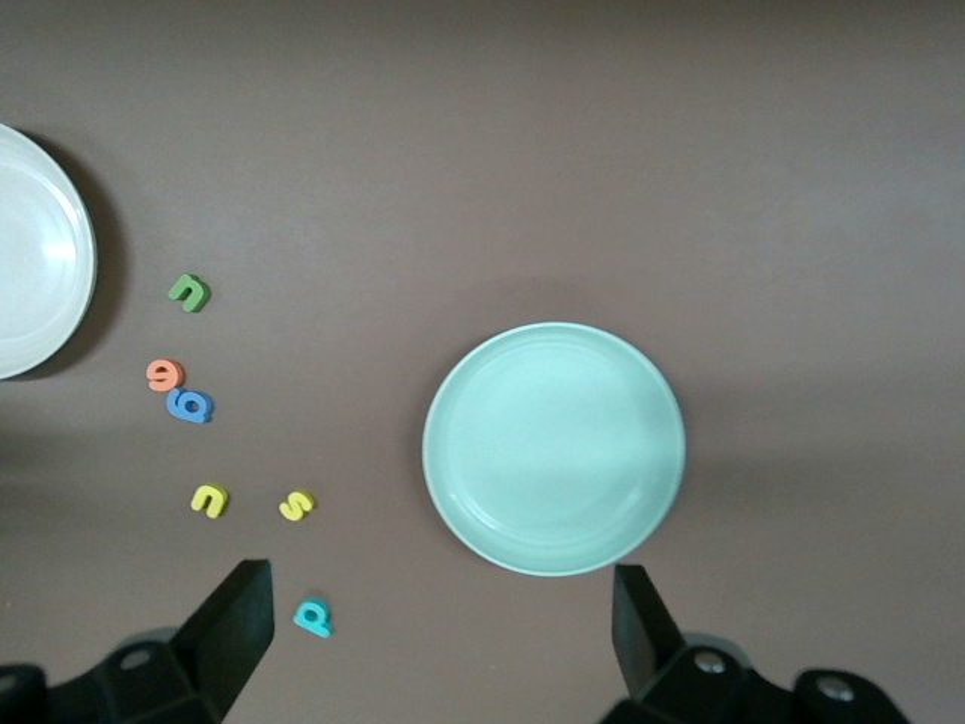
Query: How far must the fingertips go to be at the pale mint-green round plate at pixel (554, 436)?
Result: 30.8 centimeters
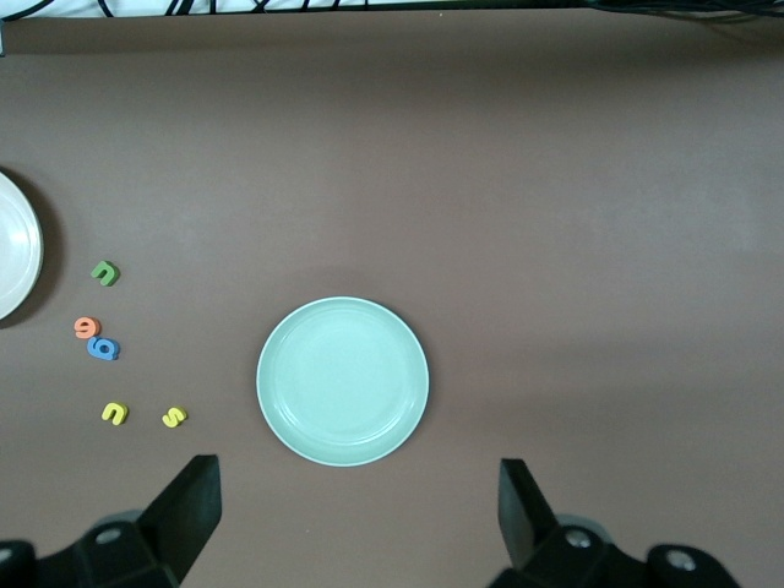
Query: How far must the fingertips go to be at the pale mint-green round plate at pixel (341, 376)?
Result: 40.8 centimeters
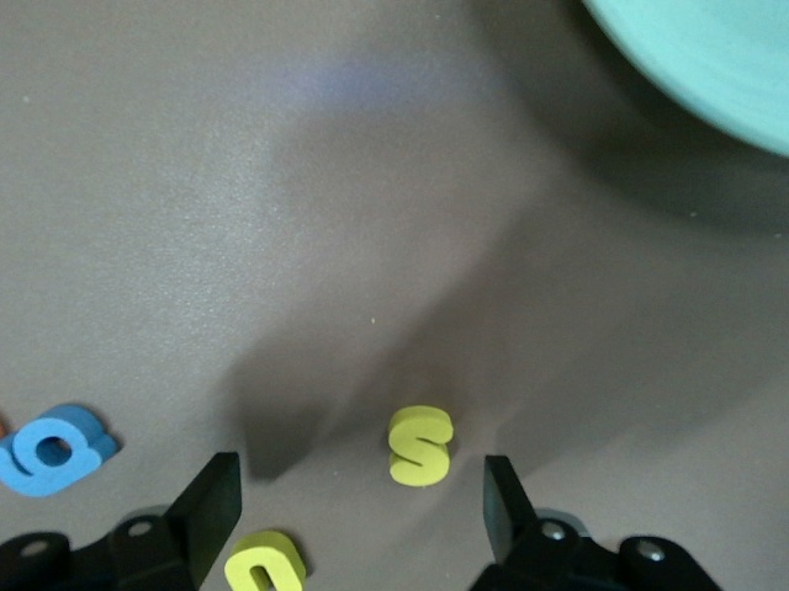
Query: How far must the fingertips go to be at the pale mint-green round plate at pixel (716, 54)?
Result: 15.8 centimeters
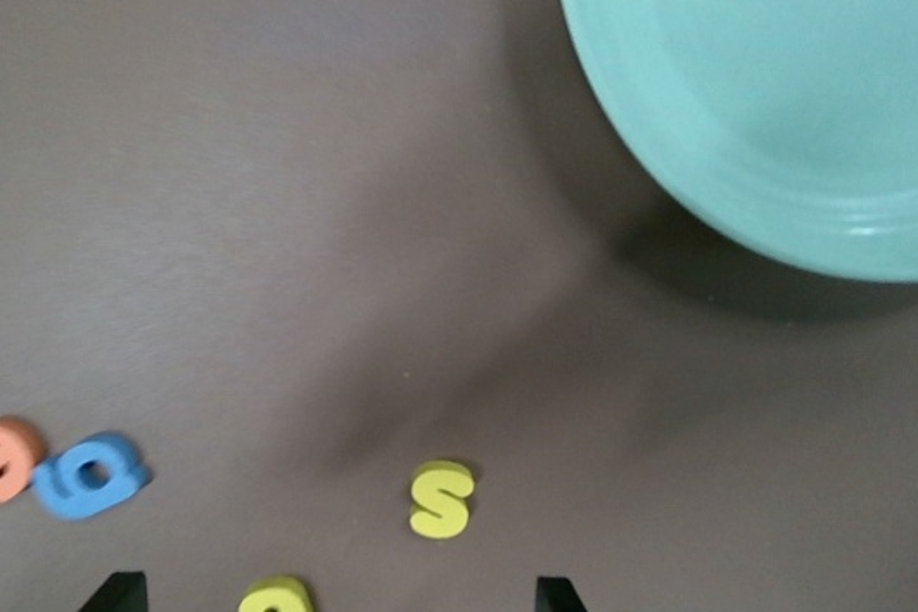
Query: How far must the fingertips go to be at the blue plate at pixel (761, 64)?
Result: 18.4 centimeters
